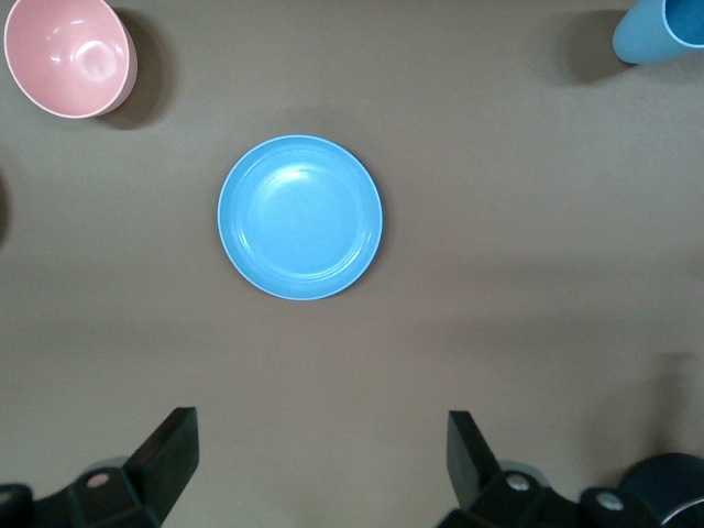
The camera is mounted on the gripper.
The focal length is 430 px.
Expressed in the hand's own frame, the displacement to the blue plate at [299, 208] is 54mm to the left, 88mm up and 375mm forward.
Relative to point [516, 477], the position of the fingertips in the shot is higher.
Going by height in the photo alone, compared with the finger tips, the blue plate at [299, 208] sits higher.
